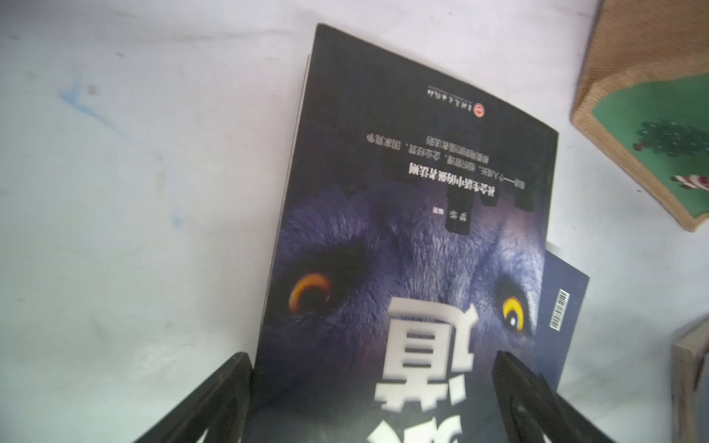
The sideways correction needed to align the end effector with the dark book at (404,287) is 1.6 cm to the right.
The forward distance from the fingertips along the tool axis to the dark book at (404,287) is 1.9 cm.
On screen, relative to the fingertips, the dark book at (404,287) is higher.
